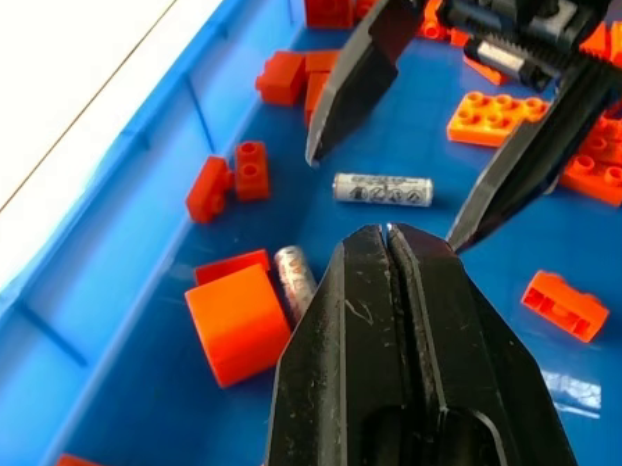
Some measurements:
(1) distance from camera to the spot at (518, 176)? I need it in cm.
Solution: 15.9 centimeters
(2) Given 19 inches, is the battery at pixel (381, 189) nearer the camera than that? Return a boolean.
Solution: True
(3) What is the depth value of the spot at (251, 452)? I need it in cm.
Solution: 19.5 centimeters
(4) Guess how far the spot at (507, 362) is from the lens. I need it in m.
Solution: 0.063 meters
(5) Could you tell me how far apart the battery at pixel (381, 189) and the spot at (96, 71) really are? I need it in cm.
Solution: 19.7 centimeters
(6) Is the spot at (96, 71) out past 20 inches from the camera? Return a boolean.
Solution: False
